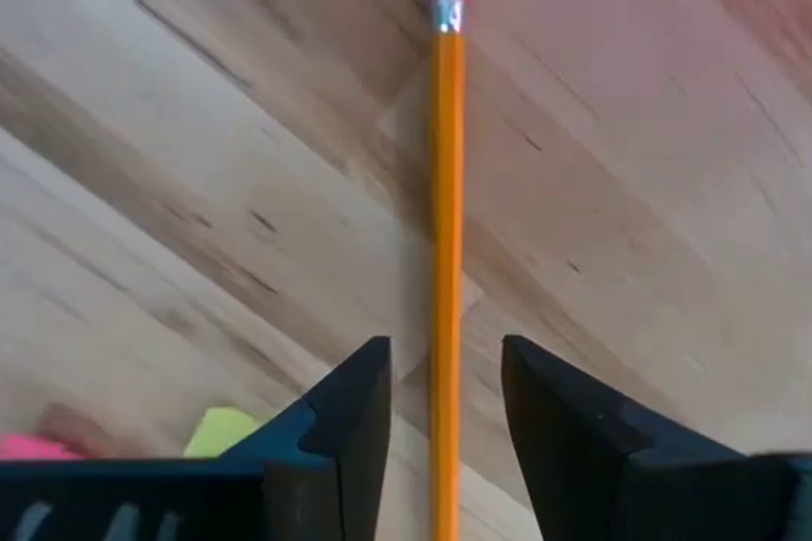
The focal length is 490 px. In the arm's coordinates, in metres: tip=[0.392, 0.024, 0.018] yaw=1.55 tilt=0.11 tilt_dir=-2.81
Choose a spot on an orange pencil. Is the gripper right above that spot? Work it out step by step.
Orange pencil: at (446, 226)
Where the gripper would land: (452, 327)
Offset right in the picture: about -0.003 m
Offset up in the picture: about 0.026 m
Picture right, in the arm's axes = (cos(yaw), sin(yaw)) = (cos(1.55), sin(1.55)) = (0.021, 1.000)
Picture up, in the arm's axes = (-sin(yaw), cos(yaw)) = (-1.000, 0.021)
Move = offset right * picture right + offset up * picture up = -0.003 * (0.021, 1.000) + 0.026 * (-1.000, 0.021) = (-0.026, -0.002) m
Target = tip + move = (0.392, 0.024) + (-0.026, -0.002) = (0.366, 0.022) m
Distance to move = sqrt((-0.026)^2 + (-0.002)^2) = 0.026 m
Lined up (within 0.02 m)? 0.026 >= 0.02, so no
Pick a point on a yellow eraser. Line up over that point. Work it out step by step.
Yellow eraser: at (225, 430)
Where the gripper would land: (452, 327)
Offset right in the picture: about -0.063 m
Offset up in the picture: about -0.032 m
Picture right, in the arm's axes = (cos(yaw), sin(yaw)) = (cos(1.55), sin(1.55)) = (0.021, 1.000)
Picture up, in the arm's axes = (-sin(yaw), cos(yaw)) = (-1.000, 0.021)
Move = offset right * picture right + offset up * picture up = -0.063 * (0.021, 1.000) + (-0.032) * (-1.000, 0.021) = (0.031, -0.064) m
Target = tip + move = (0.392, 0.024) + (0.031, -0.064) = (0.423, -0.040) m
Distance to move = sqrt(0.031^2 + (-0.064)^2) = 0.071 m
Lined up to begin with (within 0.02 m)? 0.071 >= 0.02, so no
